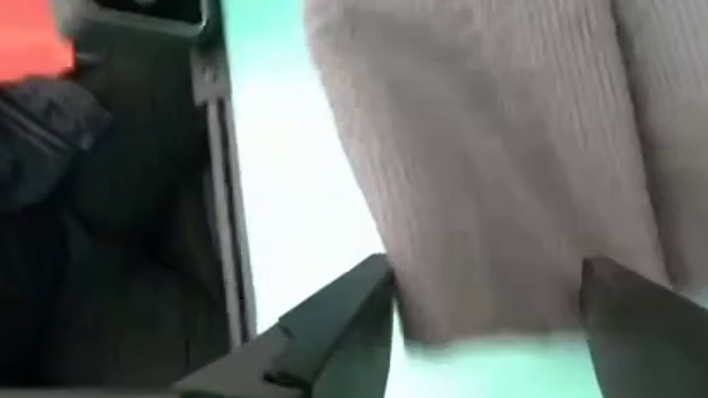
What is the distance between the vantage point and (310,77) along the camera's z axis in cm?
18.7

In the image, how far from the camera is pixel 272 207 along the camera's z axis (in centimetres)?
20.4

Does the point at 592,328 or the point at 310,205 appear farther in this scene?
the point at 310,205

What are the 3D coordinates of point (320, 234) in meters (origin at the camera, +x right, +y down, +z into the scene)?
(-0.010, 0.012, 0.187)

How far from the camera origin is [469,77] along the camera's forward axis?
4.51 inches

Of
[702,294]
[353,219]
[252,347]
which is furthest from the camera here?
[353,219]

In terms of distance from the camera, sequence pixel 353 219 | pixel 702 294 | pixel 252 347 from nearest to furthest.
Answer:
pixel 252 347 → pixel 702 294 → pixel 353 219

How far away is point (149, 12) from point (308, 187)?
0.267 feet

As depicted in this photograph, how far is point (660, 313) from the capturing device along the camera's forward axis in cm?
7.3

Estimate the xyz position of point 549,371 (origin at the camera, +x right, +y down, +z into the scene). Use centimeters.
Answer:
(4.8, 4.2, 13.1)

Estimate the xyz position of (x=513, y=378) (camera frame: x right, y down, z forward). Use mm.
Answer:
(41, 46, 138)

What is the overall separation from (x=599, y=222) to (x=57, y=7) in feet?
0.60

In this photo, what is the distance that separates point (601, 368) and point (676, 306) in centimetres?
2.1

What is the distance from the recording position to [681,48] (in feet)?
0.34

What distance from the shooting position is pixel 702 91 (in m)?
0.10

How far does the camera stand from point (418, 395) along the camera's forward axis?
0.522ft

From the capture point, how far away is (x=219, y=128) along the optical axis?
0.23 m

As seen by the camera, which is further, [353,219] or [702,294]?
[353,219]

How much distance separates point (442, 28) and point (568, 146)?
3.7 centimetres

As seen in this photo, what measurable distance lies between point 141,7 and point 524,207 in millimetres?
153

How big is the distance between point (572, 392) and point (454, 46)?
0.278 feet

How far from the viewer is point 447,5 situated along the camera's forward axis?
0.12 m
